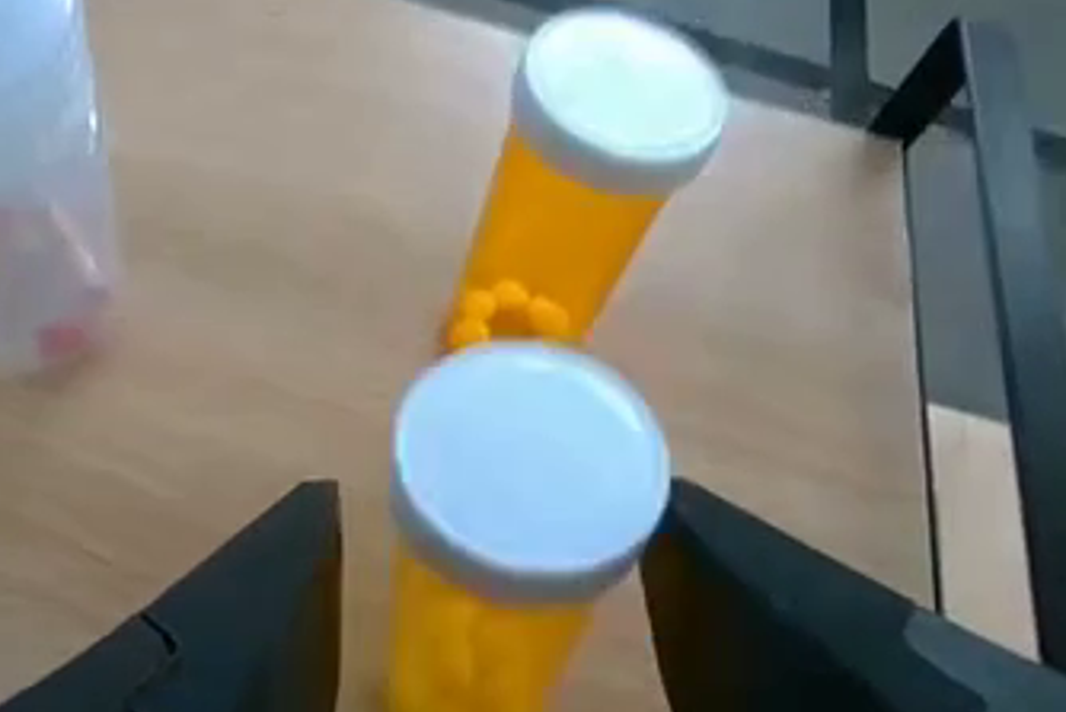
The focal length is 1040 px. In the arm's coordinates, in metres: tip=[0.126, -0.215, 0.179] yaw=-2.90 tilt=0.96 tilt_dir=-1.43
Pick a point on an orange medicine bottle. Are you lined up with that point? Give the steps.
Orange medicine bottle: at (467, 646)
Going straight down, the gripper lands at: (510, 518)
Offset right in the picture ~ -0.005 m
Offset up in the picture ~ -0.012 m
Picture right, in the arm's axes = (cos(yaw), sin(yaw)) = (cos(-2.90), sin(-2.90)) = (-0.971, -0.239)
Picture up, in the arm's axes = (-sin(yaw), cos(yaw)) = (0.239, -0.971)
Move = offset right * picture right + offset up * picture up = -0.005 * (-0.971, -0.239) + (-0.012) * (0.239, -0.971) = (0.002, 0.013) m
New position = tip + move = (0.126, -0.215) + (0.002, 0.013) = (0.128, -0.202) m
Length of the move = sqrt(0.002**2 + 0.013**2) = 0.013 m
Lined up (within 0.02 m)? 0.013 < 0.02, so yes
